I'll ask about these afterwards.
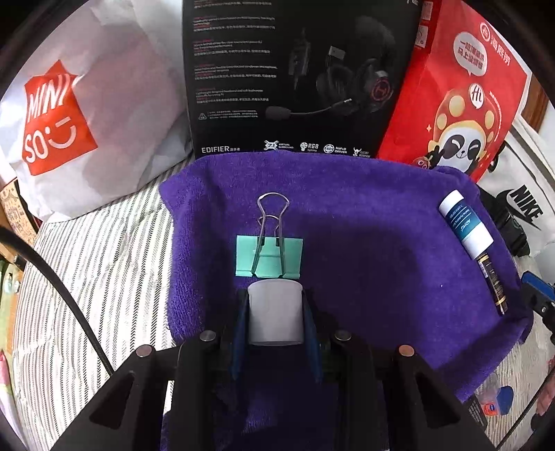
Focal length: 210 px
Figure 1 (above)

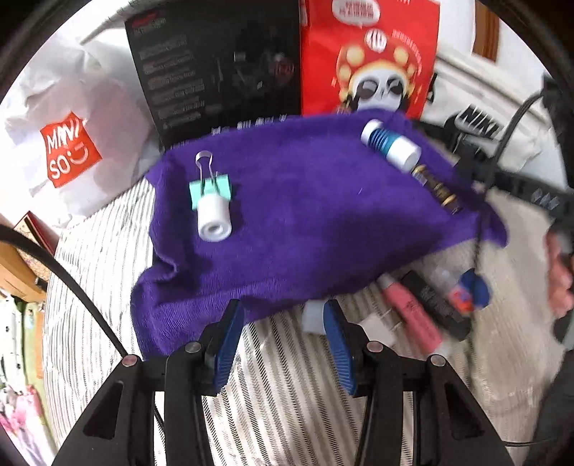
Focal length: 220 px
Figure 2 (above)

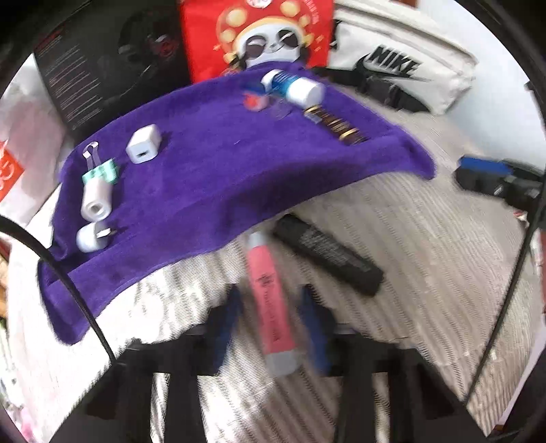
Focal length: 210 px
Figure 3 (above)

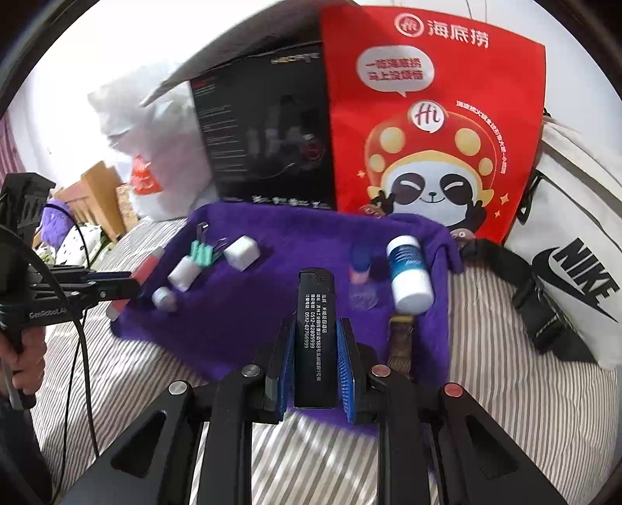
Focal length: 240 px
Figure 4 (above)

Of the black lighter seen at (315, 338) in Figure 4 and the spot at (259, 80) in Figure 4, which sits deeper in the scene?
spot at (259, 80) in Figure 4
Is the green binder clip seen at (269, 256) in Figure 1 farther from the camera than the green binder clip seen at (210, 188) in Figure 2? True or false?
false
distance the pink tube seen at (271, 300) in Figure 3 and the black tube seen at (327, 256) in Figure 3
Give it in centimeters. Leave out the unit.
4.3
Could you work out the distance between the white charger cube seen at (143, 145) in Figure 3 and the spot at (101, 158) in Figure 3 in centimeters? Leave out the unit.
8.8
